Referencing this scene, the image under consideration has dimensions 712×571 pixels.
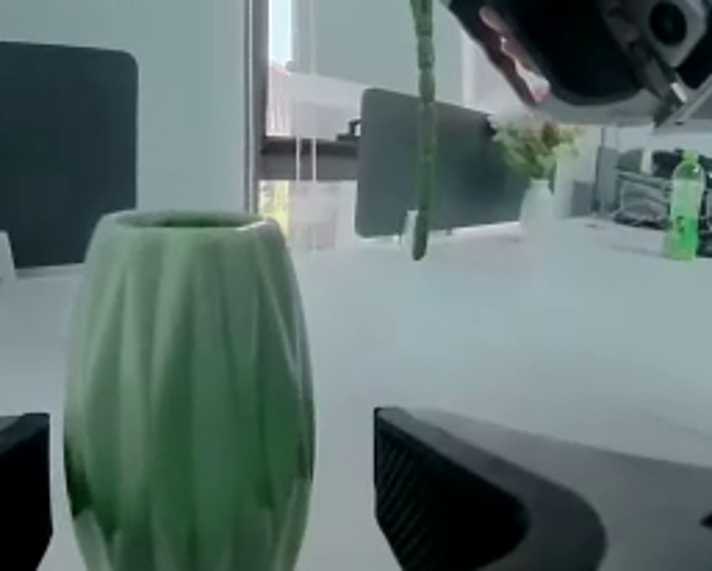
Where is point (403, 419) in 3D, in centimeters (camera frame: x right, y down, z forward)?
(1.0, 2.8, 8.9)

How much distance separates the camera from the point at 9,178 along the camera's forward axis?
0.299 m

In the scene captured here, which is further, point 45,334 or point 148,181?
point 148,181

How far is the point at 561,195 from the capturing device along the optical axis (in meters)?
1.506

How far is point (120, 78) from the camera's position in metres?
0.350

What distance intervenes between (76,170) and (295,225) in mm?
606

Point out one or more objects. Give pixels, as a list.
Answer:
- ribbed green vase (189,436)

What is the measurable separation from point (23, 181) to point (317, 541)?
396mm

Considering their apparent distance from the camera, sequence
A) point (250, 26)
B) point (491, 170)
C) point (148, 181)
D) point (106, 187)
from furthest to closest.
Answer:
point (491, 170), point (250, 26), point (148, 181), point (106, 187)

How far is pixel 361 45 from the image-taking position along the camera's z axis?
34.28 inches

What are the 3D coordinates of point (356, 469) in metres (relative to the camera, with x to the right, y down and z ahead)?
(0.003, 0.085, 0.194)

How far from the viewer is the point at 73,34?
0.420 meters

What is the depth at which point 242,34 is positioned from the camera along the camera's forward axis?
2.045 feet

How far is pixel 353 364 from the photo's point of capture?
11.73 inches

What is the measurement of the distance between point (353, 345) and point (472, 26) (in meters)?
0.229

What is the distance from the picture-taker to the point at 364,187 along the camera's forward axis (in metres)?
0.637

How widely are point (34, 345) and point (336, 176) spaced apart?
0.841 metres

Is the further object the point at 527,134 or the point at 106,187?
the point at 527,134
